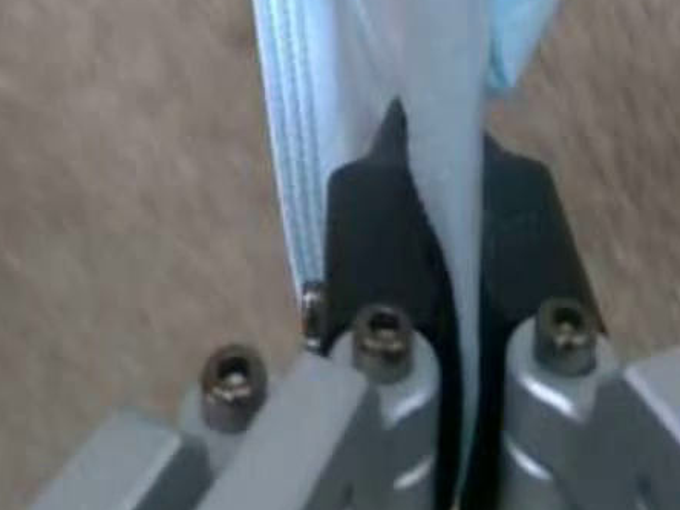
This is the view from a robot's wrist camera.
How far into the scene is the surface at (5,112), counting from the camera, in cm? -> 20.6 cm
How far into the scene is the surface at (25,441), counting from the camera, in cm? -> 20.0 cm
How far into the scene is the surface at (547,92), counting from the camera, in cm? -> 15.3 cm
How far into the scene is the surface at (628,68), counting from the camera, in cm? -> 14.7 cm
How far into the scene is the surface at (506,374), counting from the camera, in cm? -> 9.4 cm
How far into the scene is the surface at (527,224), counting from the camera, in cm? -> 11.0 cm
